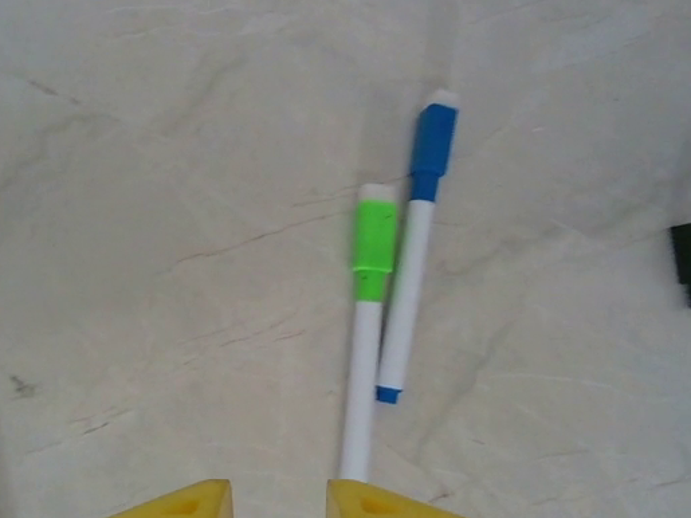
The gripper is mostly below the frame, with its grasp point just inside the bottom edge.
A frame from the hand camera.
Input: how far is the green-capped pen at (361, 388) in front of gripper along the direction its pointing
(in meters) No need to be exact.
Output: 0.08
Input: in gripper frame, up/down to the blue cap at (434, 136), in meters? No need to be exact. Count up as positive.
Output: 0.05
Input: What is the depth gap between the gripper fingertips and the blue-capped pen at (408, 294), along the approach direction only, in meters? No need to be exact.
Output: 0.10
Input: What offset, measured in the gripper's frame, separates the fingertips from the green cap at (373, 243), in meters? No need to be exact. Count right and up and forward as positive.
Output: [0.03, 0.01, 0.11]
Input: For alignment with the blue cap at (434, 136), would you move the gripper left or right?
Output: right
Input: Must the end effector translate rightward to align with the blue-capped pen at (408, 294)?
Output: yep
